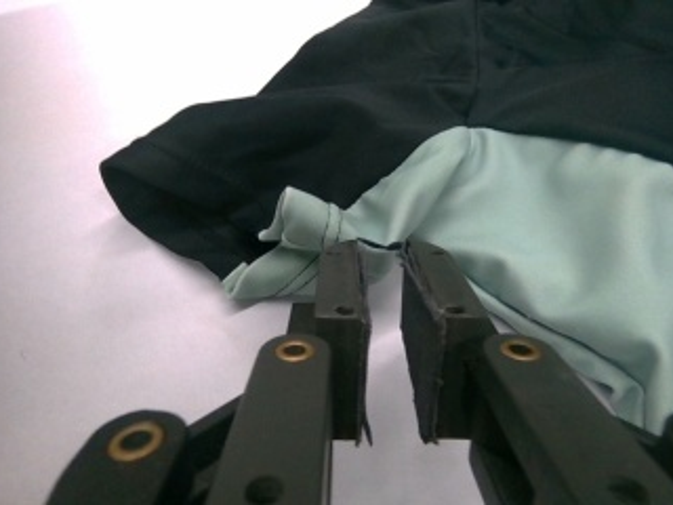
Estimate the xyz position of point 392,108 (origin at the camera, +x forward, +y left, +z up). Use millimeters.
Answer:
(155, -19, 49)

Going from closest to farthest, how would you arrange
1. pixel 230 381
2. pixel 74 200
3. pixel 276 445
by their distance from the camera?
pixel 276 445 < pixel 230 381 < pixel 74 200

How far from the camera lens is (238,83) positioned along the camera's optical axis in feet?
0.71

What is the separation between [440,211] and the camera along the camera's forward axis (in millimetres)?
127

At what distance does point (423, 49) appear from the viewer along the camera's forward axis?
21.0 centimetres

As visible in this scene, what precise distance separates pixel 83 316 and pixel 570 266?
0.14 meters

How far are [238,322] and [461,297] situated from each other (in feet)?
0.25

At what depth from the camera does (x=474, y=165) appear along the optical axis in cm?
13.7

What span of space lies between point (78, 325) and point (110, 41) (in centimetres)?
18.0

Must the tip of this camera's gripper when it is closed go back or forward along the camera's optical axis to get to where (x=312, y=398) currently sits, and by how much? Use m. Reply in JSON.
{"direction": "back", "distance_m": 0.054}

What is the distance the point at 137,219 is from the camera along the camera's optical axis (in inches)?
6.21

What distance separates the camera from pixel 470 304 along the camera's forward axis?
0.08m

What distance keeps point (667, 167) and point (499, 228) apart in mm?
44

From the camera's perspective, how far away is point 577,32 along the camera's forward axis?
0.21 meters

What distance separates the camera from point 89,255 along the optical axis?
0.513 ft

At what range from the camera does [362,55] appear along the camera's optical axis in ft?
0.68

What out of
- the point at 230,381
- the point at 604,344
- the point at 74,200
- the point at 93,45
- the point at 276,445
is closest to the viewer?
the point at 276,445

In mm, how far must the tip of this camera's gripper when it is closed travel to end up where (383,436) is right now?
40

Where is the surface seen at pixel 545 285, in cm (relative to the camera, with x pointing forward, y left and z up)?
(10.4, -4.8, -0.7)

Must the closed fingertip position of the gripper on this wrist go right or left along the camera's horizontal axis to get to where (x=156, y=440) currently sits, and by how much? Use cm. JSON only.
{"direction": "left", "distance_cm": 3.2}

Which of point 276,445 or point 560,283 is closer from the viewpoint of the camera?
point 276,445

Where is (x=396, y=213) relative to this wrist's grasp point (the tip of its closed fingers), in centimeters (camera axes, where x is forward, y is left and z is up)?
(0.6, -0.6, 1.8)

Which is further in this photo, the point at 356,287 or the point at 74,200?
the point at 74,200

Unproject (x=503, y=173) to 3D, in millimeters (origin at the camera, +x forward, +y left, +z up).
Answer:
(134, -49, 23)

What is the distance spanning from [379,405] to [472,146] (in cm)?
8.3

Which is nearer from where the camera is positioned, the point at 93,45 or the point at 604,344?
the point at 604,344
